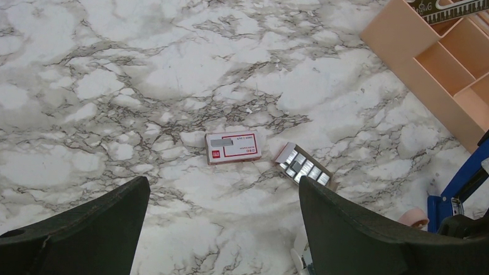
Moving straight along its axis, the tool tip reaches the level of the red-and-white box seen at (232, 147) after 14.1 centimeters.
